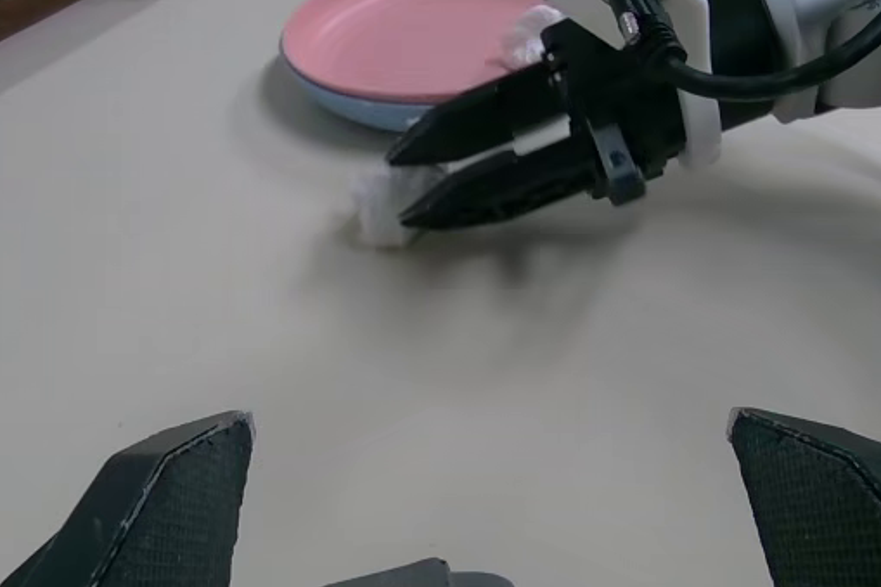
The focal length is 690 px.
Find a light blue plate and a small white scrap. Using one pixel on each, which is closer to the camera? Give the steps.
Light blue plate: at (392, 116), depth ≈ 32.4 cm
Small white scrap: at (385, 191), depth ≈ 27.8 cm
Comparison: 27.8 < 32.4
Closer to the camera: small white scrap
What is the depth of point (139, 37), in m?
0.476
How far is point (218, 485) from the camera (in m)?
0.089
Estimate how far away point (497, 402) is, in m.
0.225
